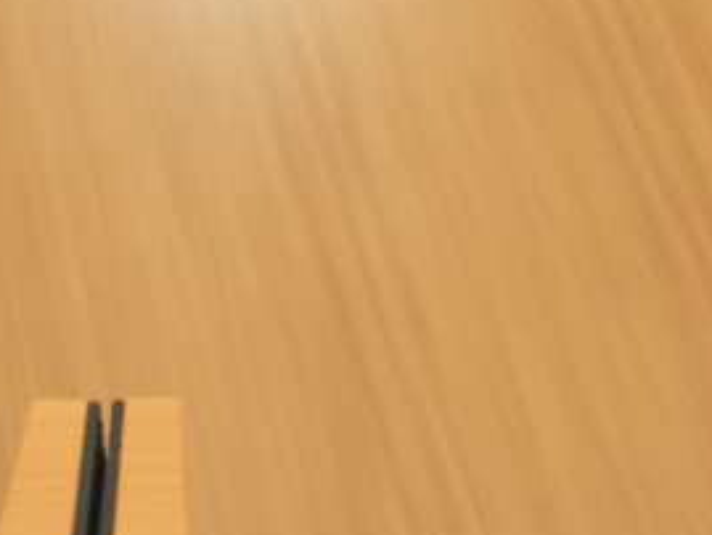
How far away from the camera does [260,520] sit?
0.964ft

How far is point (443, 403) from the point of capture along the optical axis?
308 mm

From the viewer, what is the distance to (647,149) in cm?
34.1

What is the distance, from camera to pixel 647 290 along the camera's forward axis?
32.3 centimetres

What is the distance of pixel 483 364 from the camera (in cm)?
31.3

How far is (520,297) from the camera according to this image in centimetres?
32.1

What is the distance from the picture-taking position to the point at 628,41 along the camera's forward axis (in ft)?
1.172

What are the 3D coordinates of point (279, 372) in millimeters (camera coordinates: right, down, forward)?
(-17, 23, 311)

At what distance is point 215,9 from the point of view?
1.180 feet

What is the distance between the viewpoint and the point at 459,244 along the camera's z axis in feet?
1.075
